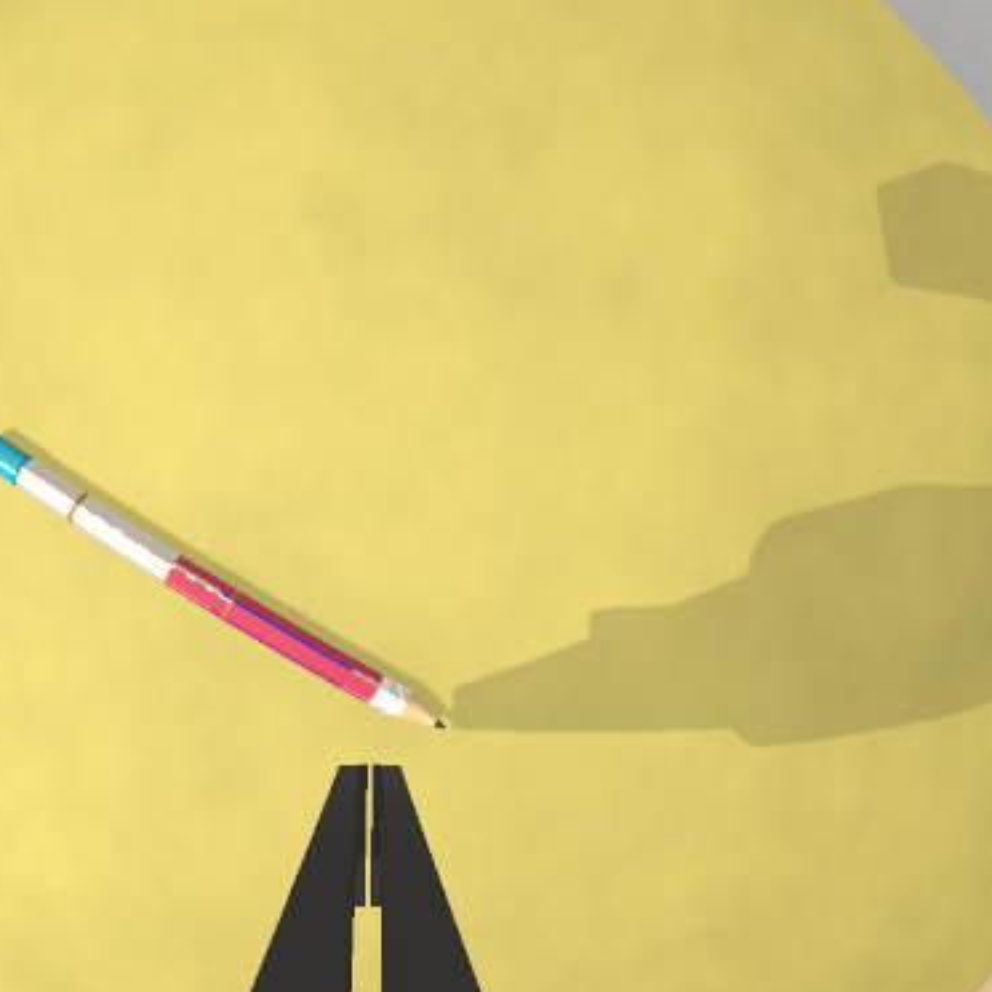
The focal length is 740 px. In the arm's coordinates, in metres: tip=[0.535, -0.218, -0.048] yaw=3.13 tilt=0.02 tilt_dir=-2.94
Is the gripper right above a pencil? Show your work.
Pencil: pixel (201, 585)
Going straight down, the gripper lands at: (368, 722)
Offset right in the image ≈ -0.041 m
Offset up in the image ≈ 0.038 m
Image right, in the arm's axes = (cos(yaw), sin(yaw)) = (cos(3.13), sin(3.13)) = (-1.000, 0.012)
Image up, in the arm's axes = (-sin(yaw), cos(yaw)) = (-0.012, -1.000)
Move = offset right · image right + offset up · image up = -0.041 · (-1.000, 0.012) + 0.038 · (-0.012, -1.000) = (0.041, -0.038) m
New position = tip + move = (0.535, -0.218) + (0.041, -0.038) = (0.576, -0.256) m
Length of the move = √(0.041² + (-0.038)²) = 0.056 m
Lined up (within 0.02 m)? 0.056 ≥ 0.02, so no
